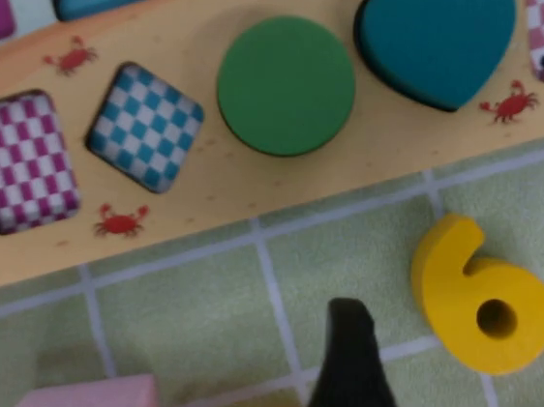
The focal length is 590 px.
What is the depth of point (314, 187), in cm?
17.1
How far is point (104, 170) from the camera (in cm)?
17.2
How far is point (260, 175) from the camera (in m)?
0.17
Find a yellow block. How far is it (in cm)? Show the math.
Position in the image: (488, 308)
Edges: (441, 341), (511, 264)
Apparent size = √((511 - 441)² + (341 - 264)²) = 104 px
True size ≈ 2.9 cm
Depth = focal length · true size / apparent size = 590 · 2.9 / 104 = 16.5 cm
